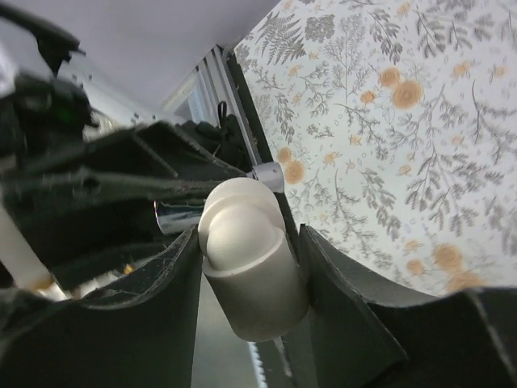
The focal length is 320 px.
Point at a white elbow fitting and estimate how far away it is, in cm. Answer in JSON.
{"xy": [250, 267], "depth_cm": 10.5}
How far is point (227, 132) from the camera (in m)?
0.635
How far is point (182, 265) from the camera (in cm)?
9.7
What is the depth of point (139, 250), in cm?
19.0
